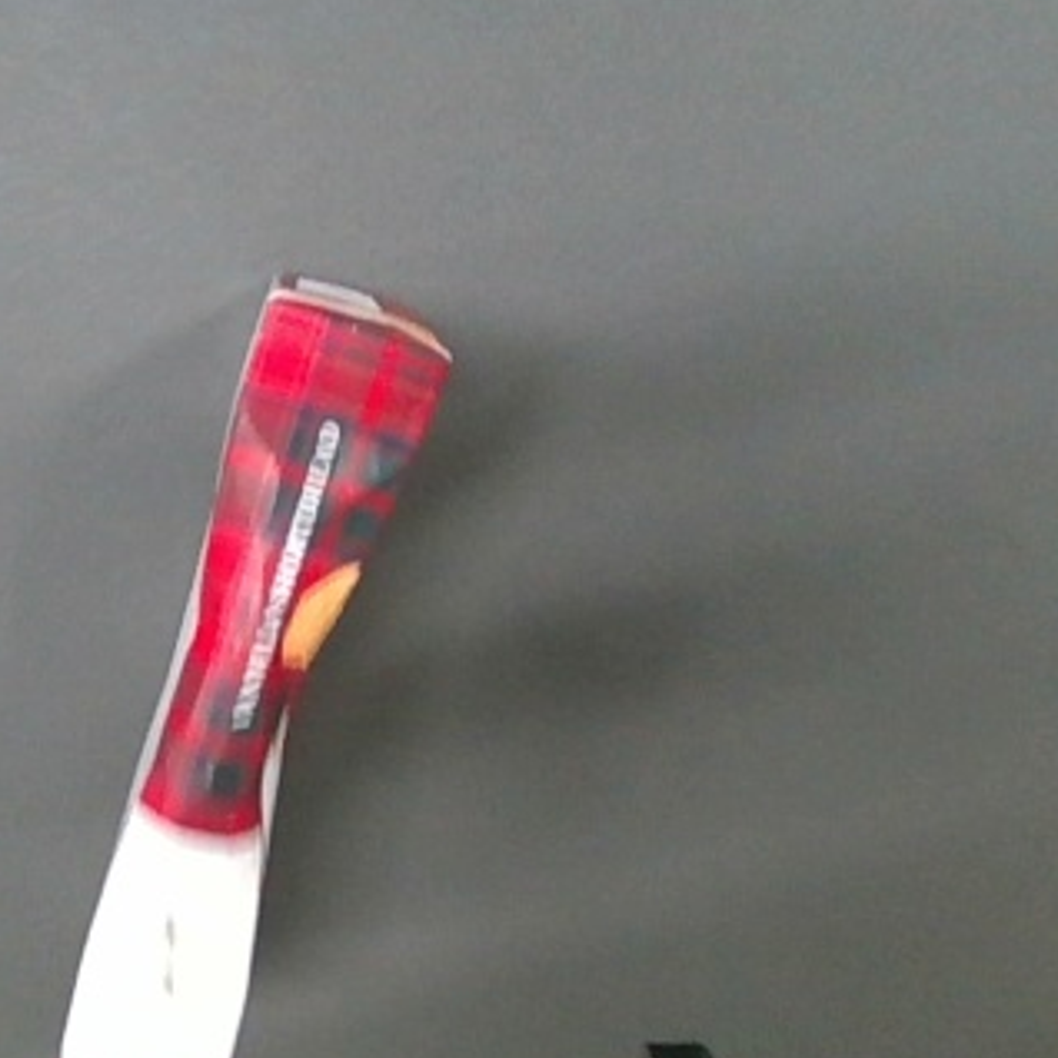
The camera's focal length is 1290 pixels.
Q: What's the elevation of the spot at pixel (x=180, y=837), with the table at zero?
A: ~0.10 m
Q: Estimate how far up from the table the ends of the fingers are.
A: ~0.23 m
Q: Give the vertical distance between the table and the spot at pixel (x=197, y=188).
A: ~0.00 m
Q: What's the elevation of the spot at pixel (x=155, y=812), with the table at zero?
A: ~0.09 m
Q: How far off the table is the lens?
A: ~0.37 m
